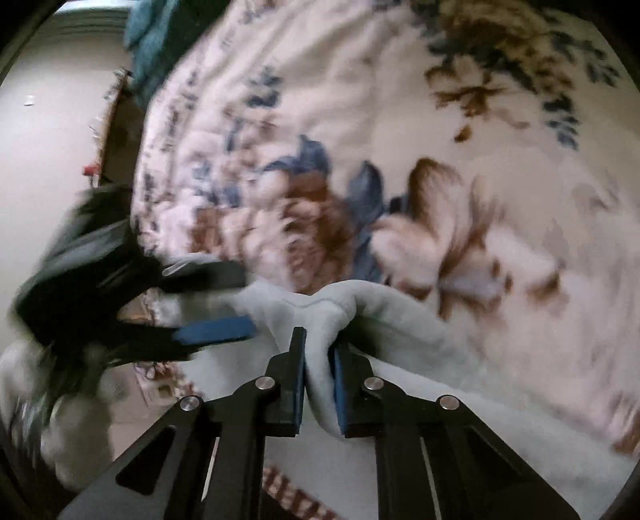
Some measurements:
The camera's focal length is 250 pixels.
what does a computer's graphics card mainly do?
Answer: it processes and renders the images shown on the screen.
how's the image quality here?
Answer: a bit soft, with blurry areas
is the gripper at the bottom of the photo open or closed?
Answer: it's mostly closed, with a fold of pale fabric pinched between its fingers.
From the camera's point of view, is the spot at (400, 312) or the spot at pixel (412, 232) farther away?
Answer: The spot at pixel (412, 232).
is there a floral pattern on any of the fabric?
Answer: yes, there is
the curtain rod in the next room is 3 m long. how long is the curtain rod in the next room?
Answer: it's 3 m long.
